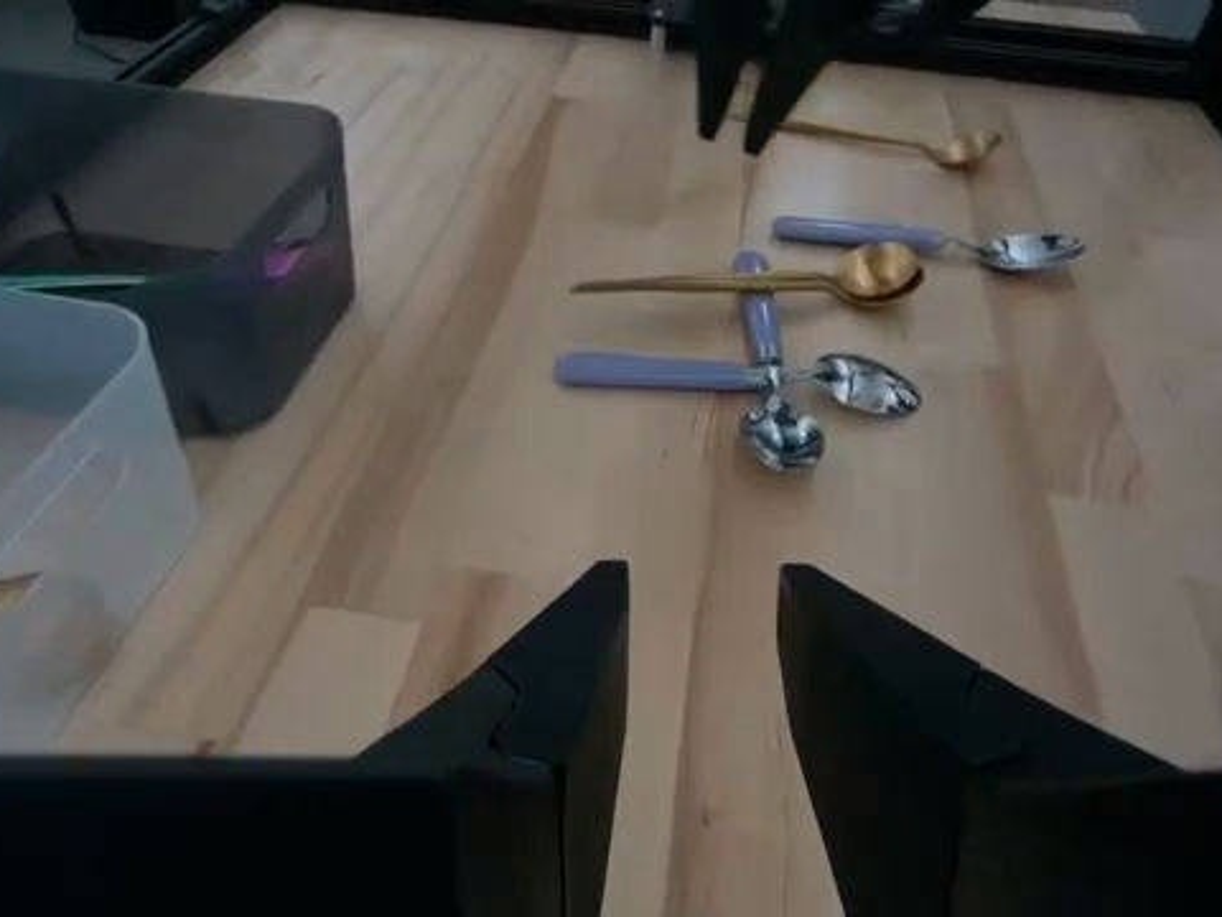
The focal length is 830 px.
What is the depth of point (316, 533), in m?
0.30
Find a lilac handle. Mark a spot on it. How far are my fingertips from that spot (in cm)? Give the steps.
Where the fingertips would meet: pixel (715, 611), depth ≈ 11.0 cm
Lilac handle: pixel (586, 370), depth ≈ 36.9 cm
Ahead = object depth − fingertip depth = 36.9 − 11.0 = 25.9 cm
Right of the fingertips ≈ -3.3 cm
Down from the fingertips ≈ -6.2 cm
Straight-line distance = √(ahead² + right² + down²) = √(25.9² + (-3.3)² + (-6.2)²) = 26.8 cm
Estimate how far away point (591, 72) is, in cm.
60.0
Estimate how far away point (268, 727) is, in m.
0.25
